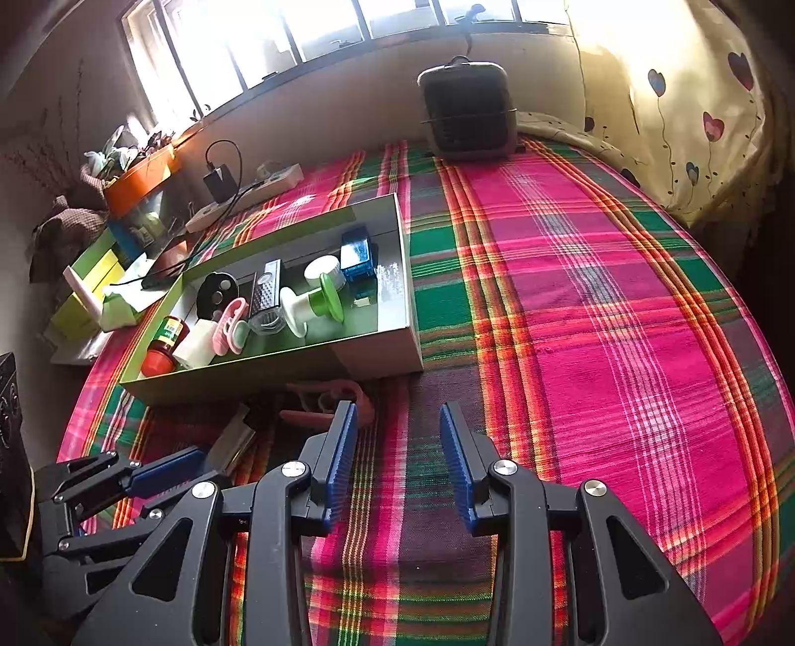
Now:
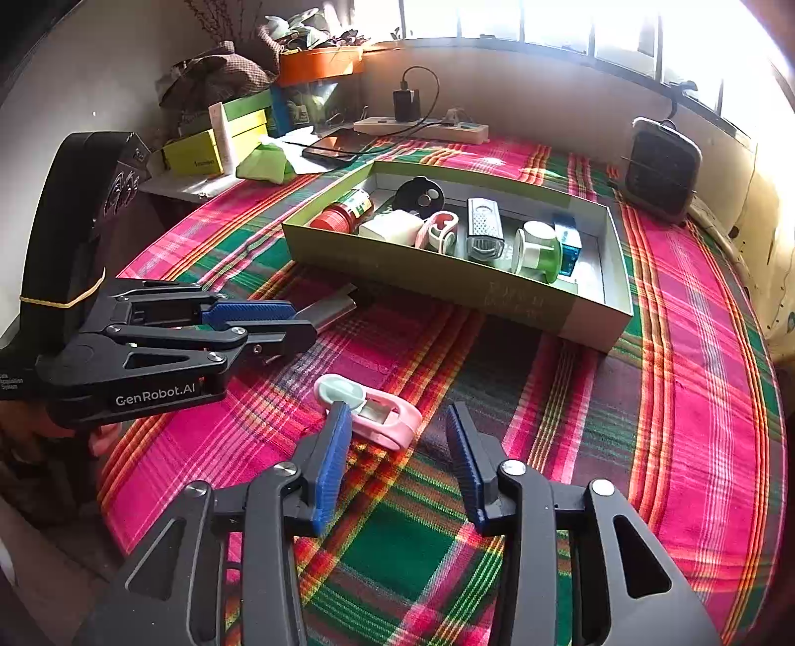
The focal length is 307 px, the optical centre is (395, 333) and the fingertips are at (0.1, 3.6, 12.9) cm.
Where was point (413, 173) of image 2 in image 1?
[208, 272]
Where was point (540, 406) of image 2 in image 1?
[348, 473]
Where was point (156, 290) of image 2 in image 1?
[80, 475]
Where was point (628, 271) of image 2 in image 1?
[445, 247]
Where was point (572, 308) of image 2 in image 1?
[336, 355]
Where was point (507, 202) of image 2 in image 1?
[295, 249]
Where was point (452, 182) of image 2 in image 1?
[249, 257]
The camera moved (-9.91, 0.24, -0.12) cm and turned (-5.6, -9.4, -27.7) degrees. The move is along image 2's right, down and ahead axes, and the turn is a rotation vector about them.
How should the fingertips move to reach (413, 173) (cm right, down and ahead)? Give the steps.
Match in image 1: (208, 272)
Lens distortion: too large to triangulate
Depth ≈ 27.6 cm
Right of the camera ≈ 1.8 cm
Down from the camera ≈ -16.0 cm
From the fingertips = (right, down, depth) − fingertips = (1.8, -16.0, 27.6) − (0.1, 3.6, 12.9) = (1.7, -19.6, 14.7) cm
Is that point where the fingertips would close? no
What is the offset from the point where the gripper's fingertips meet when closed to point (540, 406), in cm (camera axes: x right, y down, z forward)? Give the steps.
Match in image 1: (348, 473)
Lens distortion: too large to triangulate
Depth ≈ 14.1 cm
Right of the camera ≈ 7.4 cm
Down from the camera ≈ 3.7 cm
From the fingertips = (right, down, depth) − fingertips = (7.4, 3.7, 14.1) − (0.1, 3.6, 12.9) = (7.3, 0.1, 1.2) cm
Is that point where the fingertips would close? no
